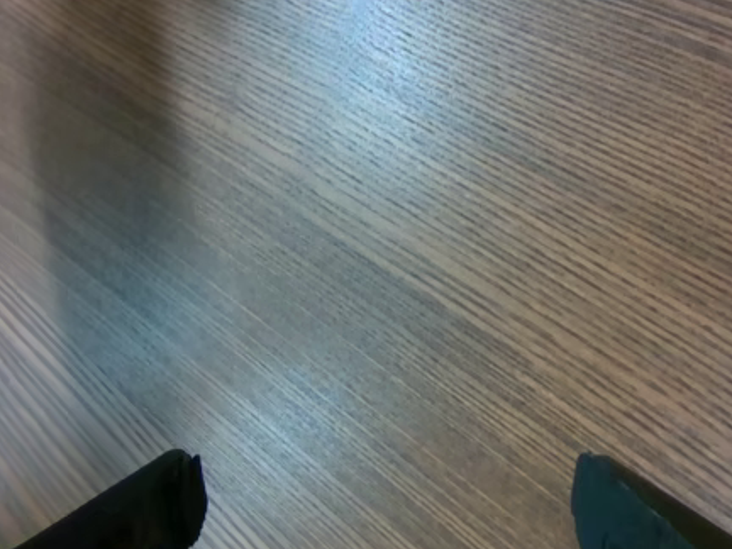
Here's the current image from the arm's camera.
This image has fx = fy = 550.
> What's the range from the camera to the surface at (385, 431)? (in cm) Roughly is fine. Just the number.
19
> Guess how far the surface at (216, 16) is from the lens. (in cm) Roughly is fine. Just the number.
22
> Depth check: is the surface at (680, 210) in front of the surface at (351, 388) from the camera's point of view? Yes or no?
Yes
> Find the distance between the surface at (641, 173) and the camera. (in cm) Roughly is fine. Just the number.
15
> How far is the surface at (216, 16) away from the surface at (680, 210)? (in cm) Roughly is fine. Just the number.
18
> At what distance from the camera does the surface at (434, 353) appear? (in cm) Roughly is fine. Just the number.
18
> Give me the range from the camera to the surface at (326, 83). (in cm) Roughly is fine. Just the number.
20
